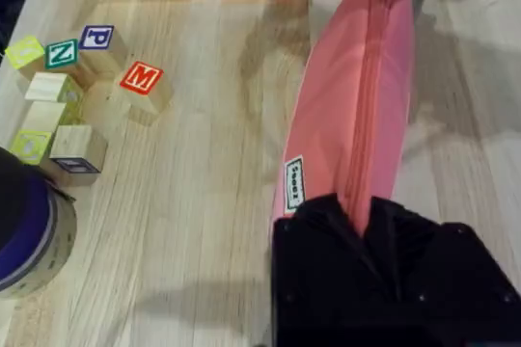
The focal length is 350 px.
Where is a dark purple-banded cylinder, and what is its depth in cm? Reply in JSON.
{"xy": [2, 241], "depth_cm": 22.4}
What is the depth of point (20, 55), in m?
0.321
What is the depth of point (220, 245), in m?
0.270
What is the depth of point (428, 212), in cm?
26.8
